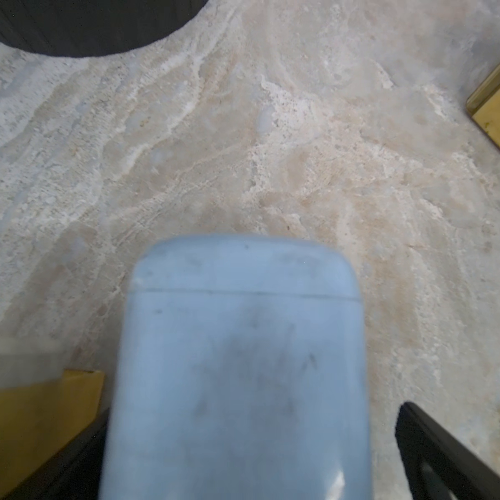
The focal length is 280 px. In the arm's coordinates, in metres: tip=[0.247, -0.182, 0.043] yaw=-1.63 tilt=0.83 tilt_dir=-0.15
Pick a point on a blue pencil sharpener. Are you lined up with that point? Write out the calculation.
Blue pencil sharpener: at (238, 346)
Going straight down, the gripper lands at: (265, 412)
Offset right in the image ≈ -0.010 m
Offset up in the image ≈ 0.017 m
Image right, in the arm's axes = (cos(yaw), sin(yaw)) = (cos(-1.63), sin(-1.63)) = (-0.059, -0.998)
Image up, in the arm's axes = (-sin(yaw), cos(yaw)) = (0.998, -0.059)
Move = offset right × image right + offset up × image up = -0.010 × (-0.059, -0.998) + 0.017 × (0.998, -0.059) = (0.018, 0.009) m
Target = tip + move = (0.247, -0.182) + (0.018, 0.009) = (0.265, -0.173) m
Distance to move = √(0.018² + 0.009²) = 0.02012 m
Lined up (within 0.02 m)? 0.02012 ≥ 0.02, so no
